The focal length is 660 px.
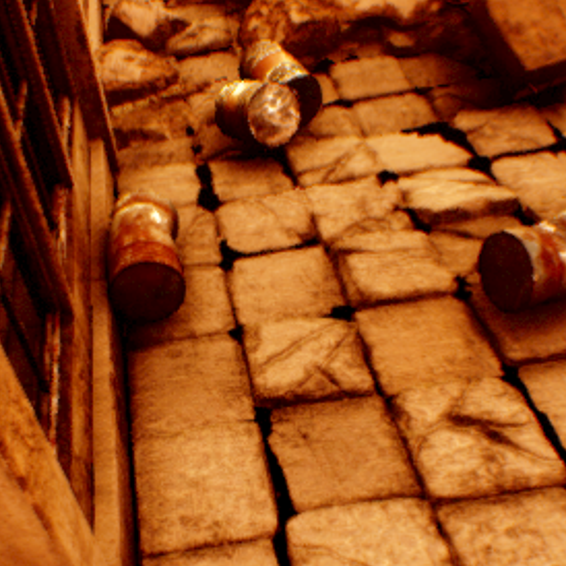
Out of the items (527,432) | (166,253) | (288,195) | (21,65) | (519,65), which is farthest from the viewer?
(519,65)

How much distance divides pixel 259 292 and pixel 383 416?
4.90ft

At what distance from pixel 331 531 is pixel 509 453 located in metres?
1.15

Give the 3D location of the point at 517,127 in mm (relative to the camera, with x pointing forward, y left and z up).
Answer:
(6909, -2201, 1393)

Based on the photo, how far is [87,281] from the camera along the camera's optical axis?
4.57m

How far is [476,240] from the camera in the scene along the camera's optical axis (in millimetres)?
5601

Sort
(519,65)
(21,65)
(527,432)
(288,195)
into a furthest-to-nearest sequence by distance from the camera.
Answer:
(519,65) > (288,195) > (21,65) > (527,432)

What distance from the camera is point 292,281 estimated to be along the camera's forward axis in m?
5.25

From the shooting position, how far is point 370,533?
3462 millimetres

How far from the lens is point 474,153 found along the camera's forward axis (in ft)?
21.9

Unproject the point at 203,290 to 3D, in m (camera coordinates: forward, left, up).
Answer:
(5.17, 0.63, -0.09)

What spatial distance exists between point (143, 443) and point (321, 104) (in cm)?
437

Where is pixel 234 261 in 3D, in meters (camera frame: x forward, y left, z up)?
(5.49, 0.41, 0.13)

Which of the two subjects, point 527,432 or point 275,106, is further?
point 275,106

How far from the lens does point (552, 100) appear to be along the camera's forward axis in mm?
7404

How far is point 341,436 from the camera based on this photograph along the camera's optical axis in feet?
13.3

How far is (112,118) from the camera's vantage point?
7598mm

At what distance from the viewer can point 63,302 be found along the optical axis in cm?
372

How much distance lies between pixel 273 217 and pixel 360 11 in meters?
4.04

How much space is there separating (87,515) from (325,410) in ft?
5.67

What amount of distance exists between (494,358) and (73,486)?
9.50 ft

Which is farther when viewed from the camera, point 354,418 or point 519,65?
point 519,65

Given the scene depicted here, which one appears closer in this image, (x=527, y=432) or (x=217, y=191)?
(x=527, y=432)
